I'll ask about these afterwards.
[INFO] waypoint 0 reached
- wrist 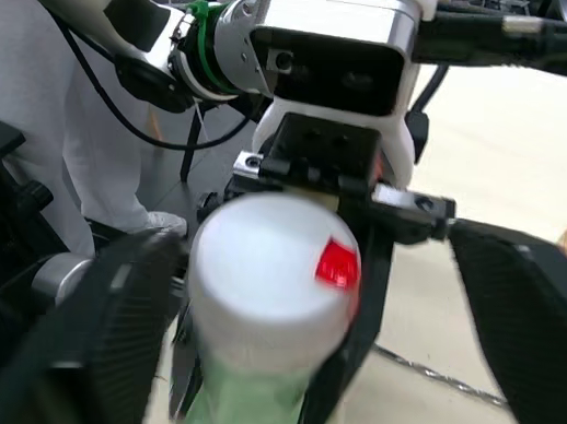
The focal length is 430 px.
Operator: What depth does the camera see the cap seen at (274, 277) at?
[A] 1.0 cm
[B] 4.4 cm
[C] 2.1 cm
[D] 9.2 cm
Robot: [D]
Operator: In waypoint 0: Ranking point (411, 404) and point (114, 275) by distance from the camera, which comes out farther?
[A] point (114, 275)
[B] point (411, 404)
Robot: [B]
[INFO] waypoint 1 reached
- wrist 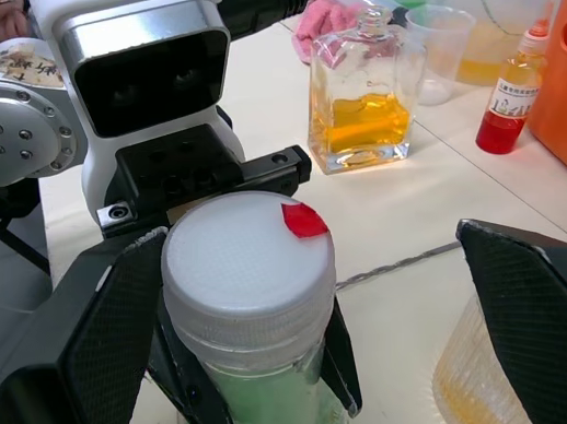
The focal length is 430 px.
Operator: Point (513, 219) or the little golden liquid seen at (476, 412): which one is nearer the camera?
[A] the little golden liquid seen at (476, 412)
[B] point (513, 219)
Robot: [A]
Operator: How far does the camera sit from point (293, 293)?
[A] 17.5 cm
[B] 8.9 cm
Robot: [B]
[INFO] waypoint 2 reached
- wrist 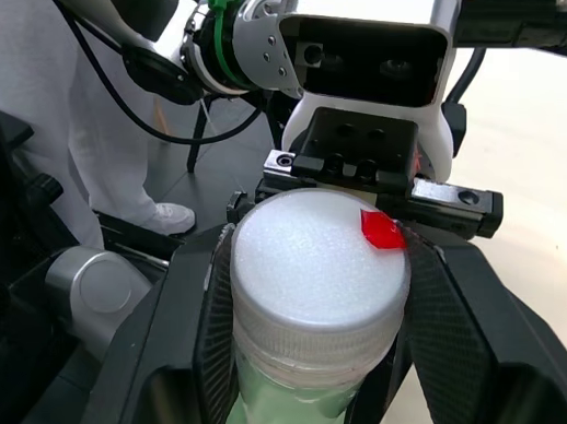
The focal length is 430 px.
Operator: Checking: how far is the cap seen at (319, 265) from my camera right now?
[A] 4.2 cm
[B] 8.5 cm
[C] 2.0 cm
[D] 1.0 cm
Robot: [B]
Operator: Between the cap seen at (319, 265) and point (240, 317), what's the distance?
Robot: 1.9 cm
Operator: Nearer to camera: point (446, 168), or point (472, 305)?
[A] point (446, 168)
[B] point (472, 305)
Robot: [B]
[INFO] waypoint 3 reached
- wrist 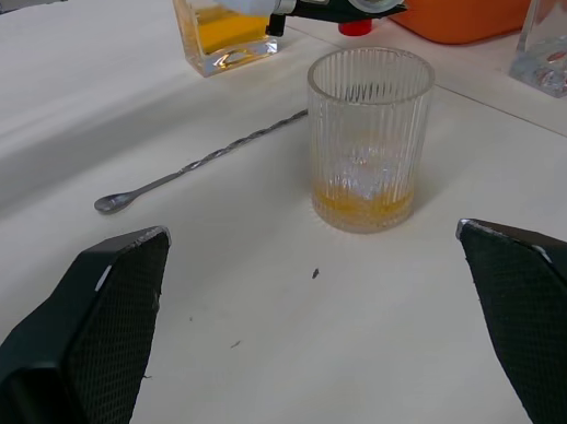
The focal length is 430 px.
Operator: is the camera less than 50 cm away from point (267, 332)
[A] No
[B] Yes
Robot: [B]
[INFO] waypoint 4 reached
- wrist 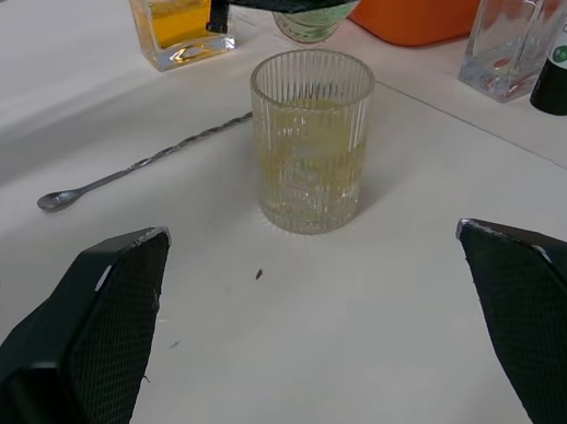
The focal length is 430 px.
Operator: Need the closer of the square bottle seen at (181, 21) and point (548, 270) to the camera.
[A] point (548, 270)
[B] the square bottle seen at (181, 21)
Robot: [A]
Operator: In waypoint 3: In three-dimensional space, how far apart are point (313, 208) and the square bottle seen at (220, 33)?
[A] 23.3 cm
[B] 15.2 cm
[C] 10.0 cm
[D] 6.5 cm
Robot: [A]
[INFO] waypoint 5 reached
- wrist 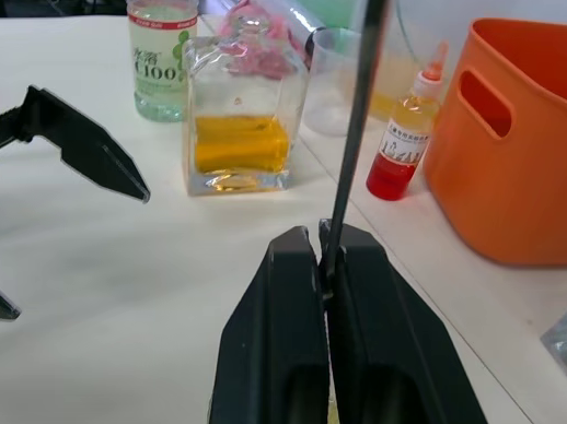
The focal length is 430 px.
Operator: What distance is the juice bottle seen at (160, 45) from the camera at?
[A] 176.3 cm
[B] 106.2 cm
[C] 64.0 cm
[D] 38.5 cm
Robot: [D]
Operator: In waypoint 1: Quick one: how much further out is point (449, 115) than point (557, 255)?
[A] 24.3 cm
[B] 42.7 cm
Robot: [B]
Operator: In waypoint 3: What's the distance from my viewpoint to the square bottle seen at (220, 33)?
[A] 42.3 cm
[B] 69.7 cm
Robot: [A]
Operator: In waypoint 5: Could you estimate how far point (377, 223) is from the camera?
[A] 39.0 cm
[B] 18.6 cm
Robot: [A]
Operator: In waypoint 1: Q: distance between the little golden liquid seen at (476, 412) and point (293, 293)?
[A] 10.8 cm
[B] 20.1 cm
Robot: [B]
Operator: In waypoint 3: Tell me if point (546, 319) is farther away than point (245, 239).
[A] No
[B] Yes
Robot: [A]
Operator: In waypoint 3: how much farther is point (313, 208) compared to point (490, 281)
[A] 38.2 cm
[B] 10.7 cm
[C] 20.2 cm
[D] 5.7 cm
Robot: [C]
